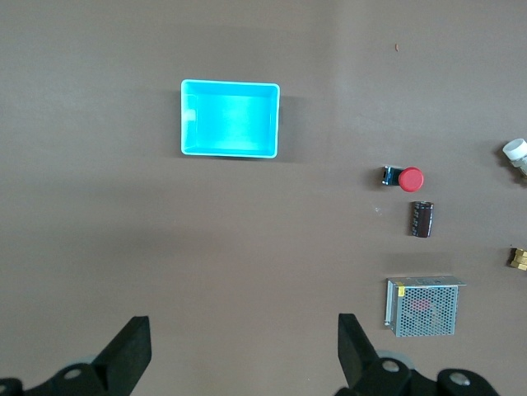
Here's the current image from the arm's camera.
(1) Does reaching the red button mean moving the hand left or right? Answer in a sentence.
Solution: The side of the gripper that the red button is on is the right.
(2) If we only count the gripper's forward direction, how far is the red button from the fingertips, in inches? Answer in a sentence.
Solution: The approach-axis offset between the TCP and the red button is 13.0 in.
